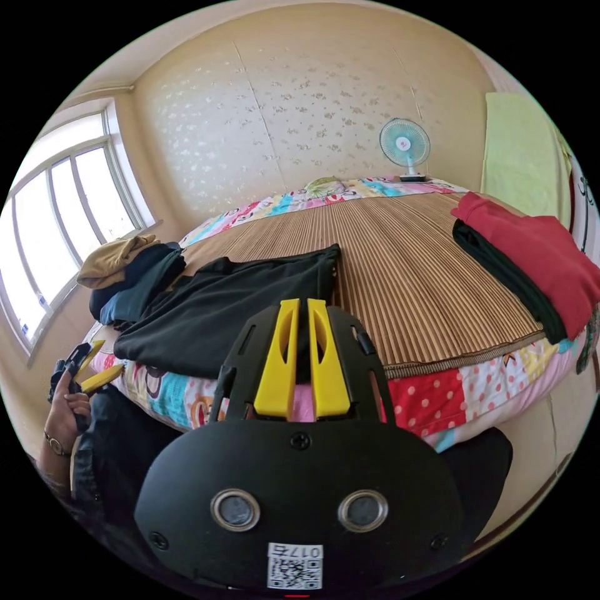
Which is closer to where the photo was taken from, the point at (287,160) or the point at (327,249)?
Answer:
Looking at the point at (287,160) and the point at (327,249), the camera sits closer to the point at (327,249).
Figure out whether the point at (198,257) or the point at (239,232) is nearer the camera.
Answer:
Weighing the point at (239,232) against the point at (198,257) for camera distance, the nearer is the point at (198,257).
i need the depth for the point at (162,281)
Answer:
The point at (162,281) is at a depth of 62.1 cm.
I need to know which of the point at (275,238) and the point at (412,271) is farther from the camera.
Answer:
Of the point at (275,238) and the point at (412,271), the more distant from the viewpoint is the point at (275,238).
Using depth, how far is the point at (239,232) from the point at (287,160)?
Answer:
The straight-line distance between the point at (239,232) and the point at (287,160) is 120.4 cm.
